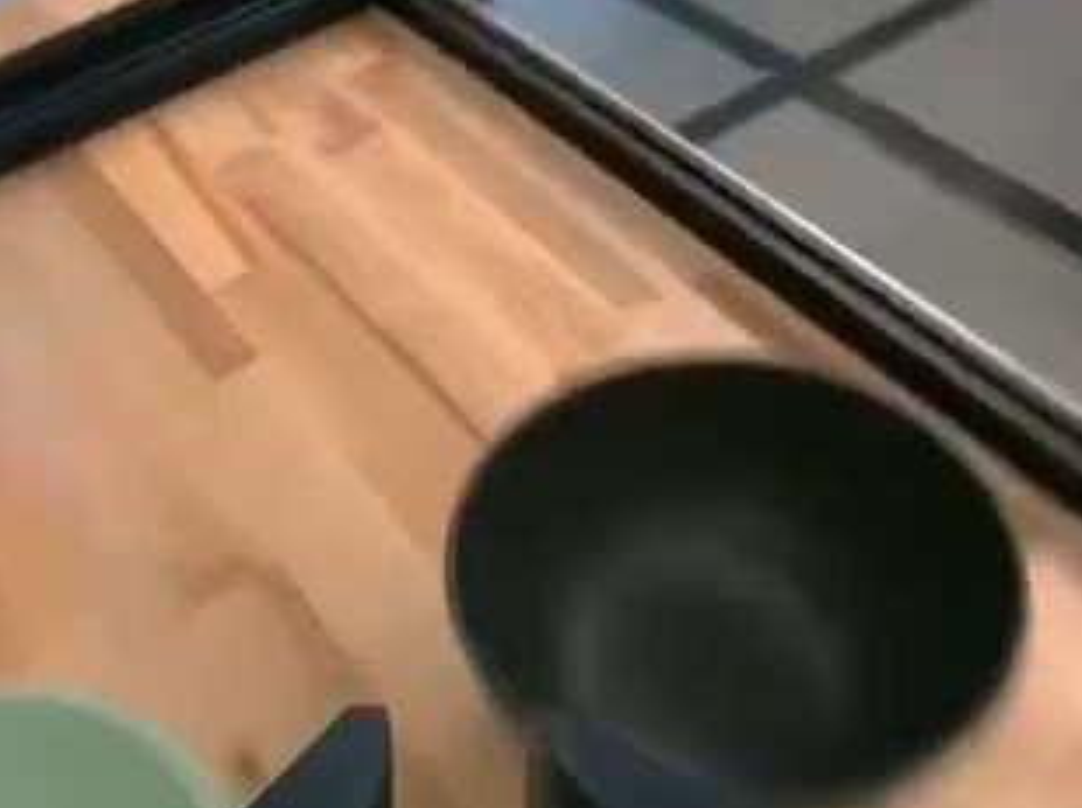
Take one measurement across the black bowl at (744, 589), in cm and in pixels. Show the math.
Actual span: about 14.7 cm
Opposite edges: (472, 477), (1008, 665)
Apparent span = sqrt((1008 - 472)^2 + (665 - 477)^2) = 568 px
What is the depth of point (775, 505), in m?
0.36
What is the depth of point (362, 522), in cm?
42.1
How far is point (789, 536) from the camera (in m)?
0.35
